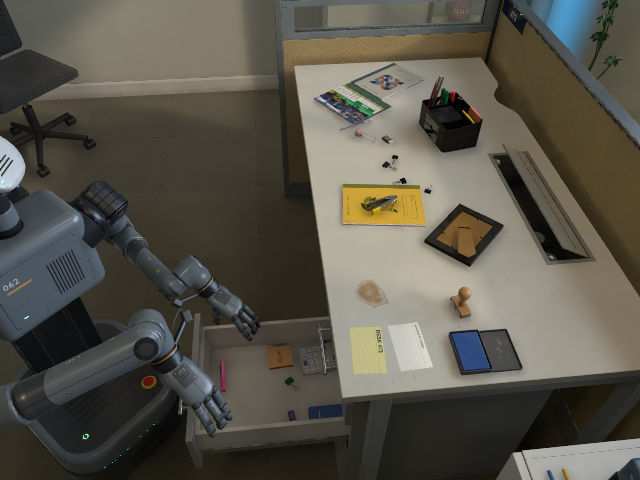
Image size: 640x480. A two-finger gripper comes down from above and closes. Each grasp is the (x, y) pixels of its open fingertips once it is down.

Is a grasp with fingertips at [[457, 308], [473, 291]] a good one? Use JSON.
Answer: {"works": true}

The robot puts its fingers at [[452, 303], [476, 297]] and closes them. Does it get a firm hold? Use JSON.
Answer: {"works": true}

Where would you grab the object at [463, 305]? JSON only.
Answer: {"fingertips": [[453, 293], [472, 302]]}

